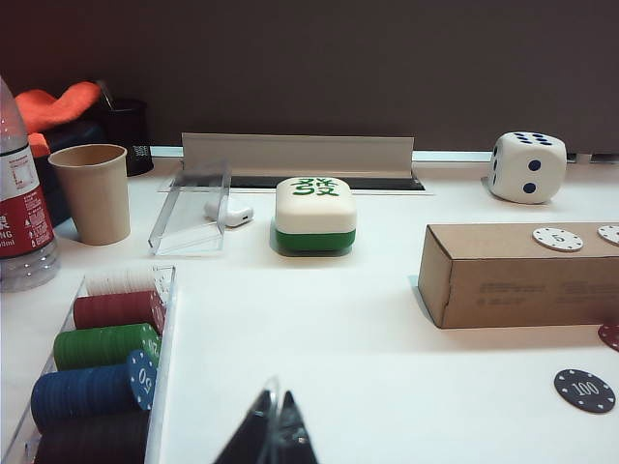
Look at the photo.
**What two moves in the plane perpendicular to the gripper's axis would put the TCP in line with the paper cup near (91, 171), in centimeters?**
In the gripper frame, pointing the fingers straight at the paper cup near (91, 171) calls for a shift of 21.7 cm left and 7.8 cm down.

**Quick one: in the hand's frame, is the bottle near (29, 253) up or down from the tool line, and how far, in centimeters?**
The up/down move of the end effector in its own frame that lines it up with the bottle near (29, 253) is 12.6 cm down.

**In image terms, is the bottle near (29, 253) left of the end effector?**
Yes.

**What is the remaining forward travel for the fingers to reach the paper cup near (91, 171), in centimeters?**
The approach depth from the fingertips to the paper cup near (91, 171) is about 34.3 cm.

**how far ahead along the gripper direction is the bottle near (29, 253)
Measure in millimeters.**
The axial distance from the jaws to the bottle near (29, 253) is 266 mm.

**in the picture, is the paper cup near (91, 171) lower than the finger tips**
No.

